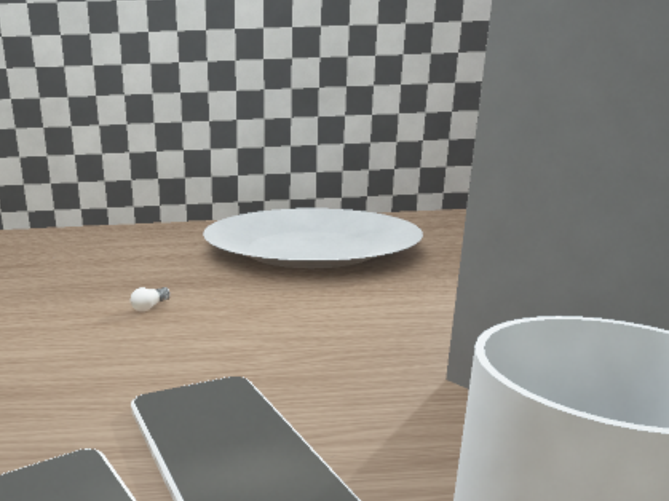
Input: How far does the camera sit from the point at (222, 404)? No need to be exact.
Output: 341 millimetres
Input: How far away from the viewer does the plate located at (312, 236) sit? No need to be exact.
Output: 741 millimetres
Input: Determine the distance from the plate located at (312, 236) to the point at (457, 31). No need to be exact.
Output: 332 millimetres
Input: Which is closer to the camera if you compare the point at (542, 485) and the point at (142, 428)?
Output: The point at (542, 485)
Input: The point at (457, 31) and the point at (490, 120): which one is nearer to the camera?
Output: The point at (490, 120)
